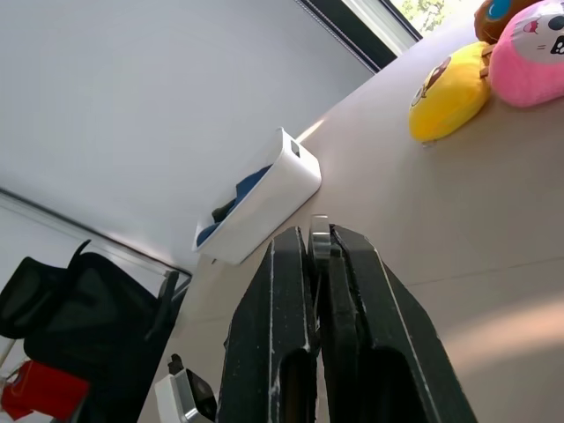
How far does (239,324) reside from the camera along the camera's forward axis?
6.4 cm

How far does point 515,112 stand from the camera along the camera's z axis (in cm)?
30.8

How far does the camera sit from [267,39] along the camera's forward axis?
80.3 centimetres

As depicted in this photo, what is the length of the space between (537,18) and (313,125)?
433 millimetres

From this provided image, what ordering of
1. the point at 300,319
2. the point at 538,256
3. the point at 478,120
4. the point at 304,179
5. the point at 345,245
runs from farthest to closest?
1. the point at 304,179
2. the point at 478,120
3. the point at 538,256
4. the point at 345,245
5. the point at 300,319

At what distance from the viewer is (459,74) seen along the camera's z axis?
325 millimetres

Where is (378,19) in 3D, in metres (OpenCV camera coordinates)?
(0.221, -0.419, 0.759)

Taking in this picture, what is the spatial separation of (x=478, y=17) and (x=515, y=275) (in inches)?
10.52

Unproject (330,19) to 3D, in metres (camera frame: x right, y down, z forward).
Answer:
(0.110, -0.394, 0.714)

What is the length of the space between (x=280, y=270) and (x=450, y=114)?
0.334m

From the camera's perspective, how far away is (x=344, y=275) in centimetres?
7.2

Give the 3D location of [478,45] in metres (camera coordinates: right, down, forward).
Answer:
(0.197, -0.163, 0.340)

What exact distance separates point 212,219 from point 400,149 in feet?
1.219

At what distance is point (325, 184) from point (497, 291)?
12.08 inches

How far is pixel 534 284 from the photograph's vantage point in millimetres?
231

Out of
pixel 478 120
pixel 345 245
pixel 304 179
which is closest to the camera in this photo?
pixel 345 245

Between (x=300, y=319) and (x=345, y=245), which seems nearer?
(x=300, y=319)

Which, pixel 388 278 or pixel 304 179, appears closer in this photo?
pixel 388 278

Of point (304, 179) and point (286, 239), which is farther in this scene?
point (304, 179)

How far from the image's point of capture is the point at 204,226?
2.168 ft

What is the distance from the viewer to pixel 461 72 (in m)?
0.325

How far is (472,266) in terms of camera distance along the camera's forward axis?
0.892ft

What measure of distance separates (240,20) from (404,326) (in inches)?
34.41
